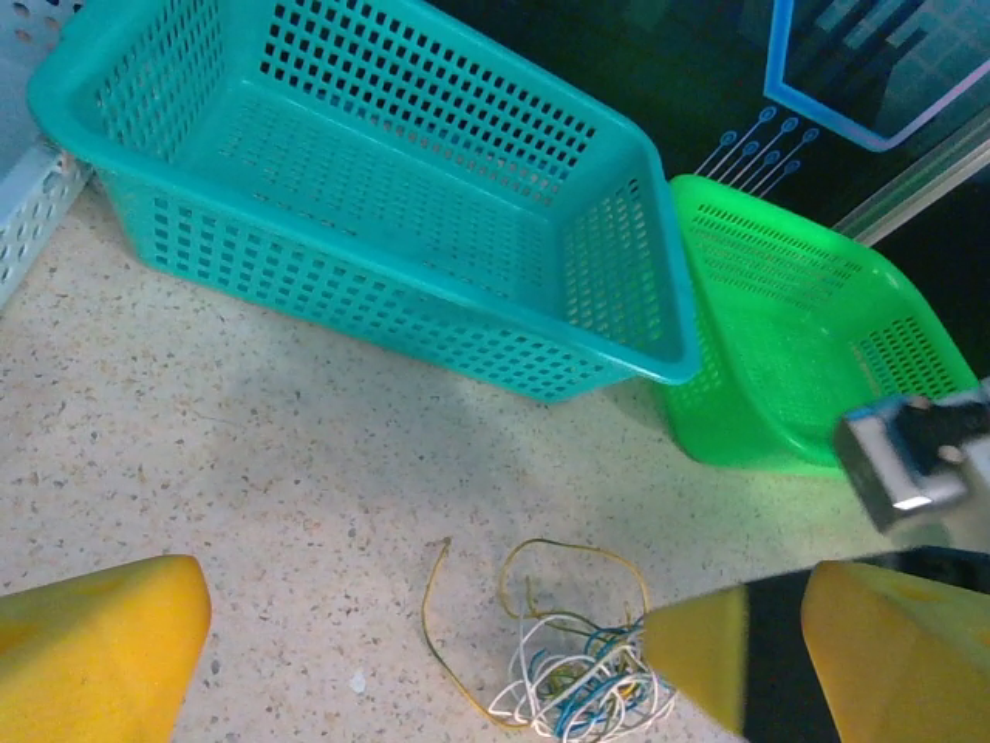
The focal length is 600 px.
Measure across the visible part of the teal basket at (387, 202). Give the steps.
Actual size ≈ 35.7 cm
Opposite edges: (51, 53), (689, 272)
Size in pixels = √((689 - 51)² + (272 - 53)²) = 675 px
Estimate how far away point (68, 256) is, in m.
0.315
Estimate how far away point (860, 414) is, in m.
0.209
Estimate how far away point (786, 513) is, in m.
0.496
